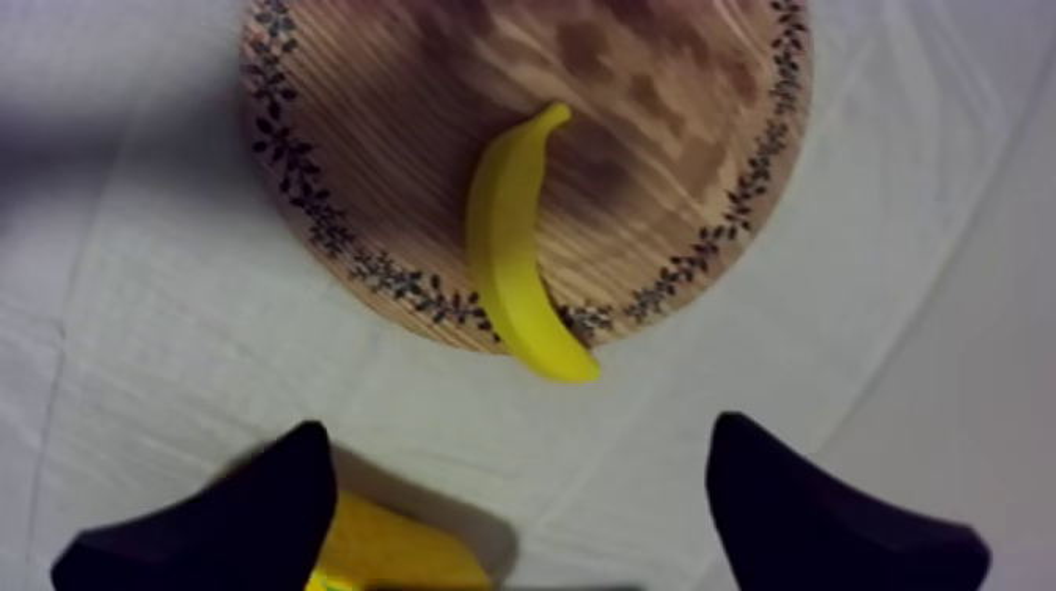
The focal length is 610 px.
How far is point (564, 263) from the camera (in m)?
0.322
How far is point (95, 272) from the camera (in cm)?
25.5
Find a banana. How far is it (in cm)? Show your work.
Position in the image: (541, 341)
Opposite edges: (512, 128), (540, 373)
Size in pixels = √((540 - 512)² + (373 - 128)²) = 247 px
Real size ≈ 12.0 cm
Depth = focal length · real size / size in pixels = 610 · 12.0 / 247 = 29.6 cm
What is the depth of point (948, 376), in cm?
40.8
